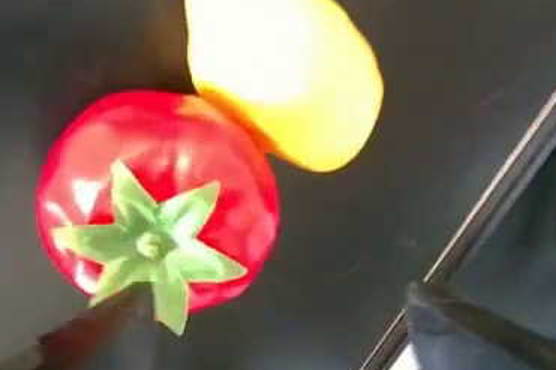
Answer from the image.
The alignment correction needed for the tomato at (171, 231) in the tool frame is 2.8cm to the left and 1.1cm up.
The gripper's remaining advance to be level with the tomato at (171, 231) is 1.9cm.
